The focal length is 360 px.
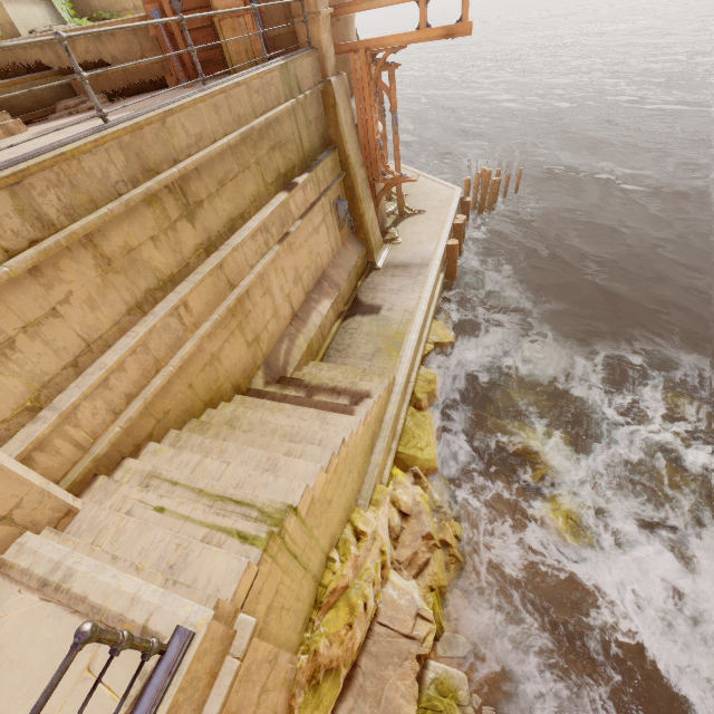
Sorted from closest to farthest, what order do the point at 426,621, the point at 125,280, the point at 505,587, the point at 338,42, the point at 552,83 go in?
the point at 125,280, the point at 426,621, the point at 505,587, the point at 338,42, the point at 552,83

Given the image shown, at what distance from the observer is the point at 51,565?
10.6ft

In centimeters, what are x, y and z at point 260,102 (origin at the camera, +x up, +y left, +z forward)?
(505, 191, 707)

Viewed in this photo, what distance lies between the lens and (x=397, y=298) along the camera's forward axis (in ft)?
36.0

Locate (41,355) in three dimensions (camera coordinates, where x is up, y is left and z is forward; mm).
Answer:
(19, 3583, 4059)

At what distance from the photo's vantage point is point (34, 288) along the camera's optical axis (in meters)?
3.91

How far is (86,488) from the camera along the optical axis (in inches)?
175

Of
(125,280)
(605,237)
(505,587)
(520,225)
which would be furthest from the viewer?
(520,225)

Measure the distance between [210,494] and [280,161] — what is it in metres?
7.02

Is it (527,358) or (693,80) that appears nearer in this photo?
(527,358)

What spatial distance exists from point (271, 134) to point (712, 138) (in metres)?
28.3

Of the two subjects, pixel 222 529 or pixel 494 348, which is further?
pixel 494 348

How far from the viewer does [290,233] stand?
8.07 metres

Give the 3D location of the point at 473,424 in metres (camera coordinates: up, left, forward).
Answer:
(-1.87, -3.22, 9.87)

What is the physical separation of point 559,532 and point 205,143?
980 centimetres

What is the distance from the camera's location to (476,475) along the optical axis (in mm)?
8766

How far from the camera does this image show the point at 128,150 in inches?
185

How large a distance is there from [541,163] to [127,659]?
28.2m

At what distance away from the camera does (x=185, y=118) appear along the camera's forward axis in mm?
5480

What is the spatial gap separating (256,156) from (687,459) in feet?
37.7

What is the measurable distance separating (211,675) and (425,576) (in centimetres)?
481

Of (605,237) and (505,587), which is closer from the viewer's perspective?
(505,587)

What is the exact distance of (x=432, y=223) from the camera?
553 inches
